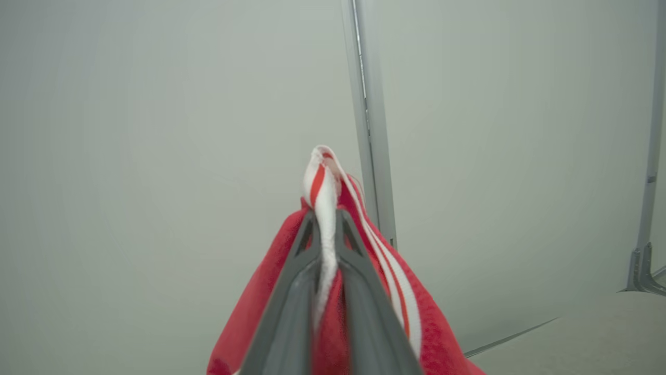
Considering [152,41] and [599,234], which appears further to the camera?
[599,234]

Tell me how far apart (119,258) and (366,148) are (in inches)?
22.39

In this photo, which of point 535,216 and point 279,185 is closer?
point 279,185

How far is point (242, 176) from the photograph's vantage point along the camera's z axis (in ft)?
1.743

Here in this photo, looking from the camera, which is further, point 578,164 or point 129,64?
point 578,164

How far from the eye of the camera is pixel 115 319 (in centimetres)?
51.0

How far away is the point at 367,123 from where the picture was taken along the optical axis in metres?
0.583

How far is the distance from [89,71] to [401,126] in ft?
2.061

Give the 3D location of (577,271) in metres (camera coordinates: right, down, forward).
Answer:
(0.841, 0.246, 0.829)

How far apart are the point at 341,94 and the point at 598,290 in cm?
114.7

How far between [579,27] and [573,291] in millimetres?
842

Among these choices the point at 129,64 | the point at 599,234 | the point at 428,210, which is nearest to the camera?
the point at 129,64

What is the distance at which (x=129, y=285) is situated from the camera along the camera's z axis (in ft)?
1.663

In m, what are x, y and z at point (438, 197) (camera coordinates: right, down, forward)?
(0.273, -0.006, 0.651)

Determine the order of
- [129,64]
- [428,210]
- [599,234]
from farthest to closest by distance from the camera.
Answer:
1. [599,234]
2. [428,210]
3. [129,64]

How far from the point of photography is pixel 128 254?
498mm

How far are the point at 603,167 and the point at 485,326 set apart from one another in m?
0.641

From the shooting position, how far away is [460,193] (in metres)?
0.663

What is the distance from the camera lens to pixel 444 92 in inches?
23.87

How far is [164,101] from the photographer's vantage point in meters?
0.471

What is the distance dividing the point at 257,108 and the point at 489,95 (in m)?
0.576

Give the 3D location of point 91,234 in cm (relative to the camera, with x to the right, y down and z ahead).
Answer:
(-47.0, 6.6, 47.3)

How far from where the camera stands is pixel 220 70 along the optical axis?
19.22 inches
